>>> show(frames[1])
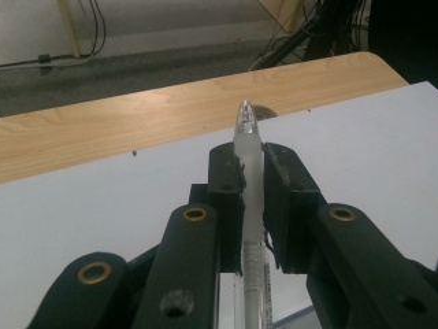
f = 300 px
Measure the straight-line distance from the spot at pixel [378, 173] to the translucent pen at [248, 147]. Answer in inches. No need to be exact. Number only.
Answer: 10
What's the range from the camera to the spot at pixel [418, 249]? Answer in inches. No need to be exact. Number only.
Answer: 10
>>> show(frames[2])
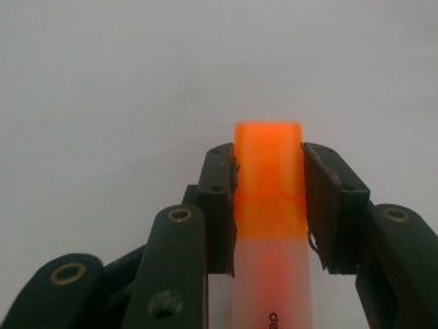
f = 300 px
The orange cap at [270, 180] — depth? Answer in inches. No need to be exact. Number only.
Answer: 4
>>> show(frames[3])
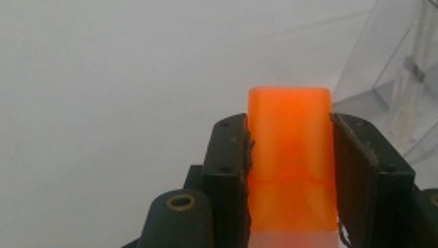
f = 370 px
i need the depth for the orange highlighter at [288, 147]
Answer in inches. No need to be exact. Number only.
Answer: 4
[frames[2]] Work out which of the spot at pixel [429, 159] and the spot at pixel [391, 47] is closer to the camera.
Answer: spot at pixel [429, 159]
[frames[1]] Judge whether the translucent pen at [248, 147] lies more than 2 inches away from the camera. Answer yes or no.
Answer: Yes.
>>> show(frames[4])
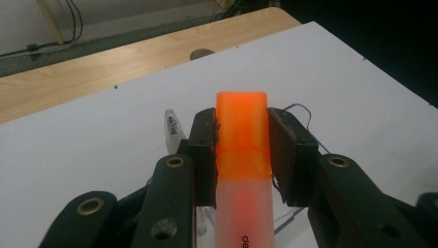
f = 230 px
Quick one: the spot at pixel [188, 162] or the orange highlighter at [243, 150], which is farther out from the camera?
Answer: orange highlighter at [243, 150]
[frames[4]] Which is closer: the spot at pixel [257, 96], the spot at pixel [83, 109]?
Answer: spot at pixel [257, 96]
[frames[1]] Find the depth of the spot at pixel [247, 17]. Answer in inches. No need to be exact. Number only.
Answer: 70
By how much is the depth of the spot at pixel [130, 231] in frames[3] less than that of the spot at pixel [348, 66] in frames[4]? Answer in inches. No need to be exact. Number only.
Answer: 8
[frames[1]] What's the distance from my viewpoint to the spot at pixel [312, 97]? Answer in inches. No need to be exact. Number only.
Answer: 15
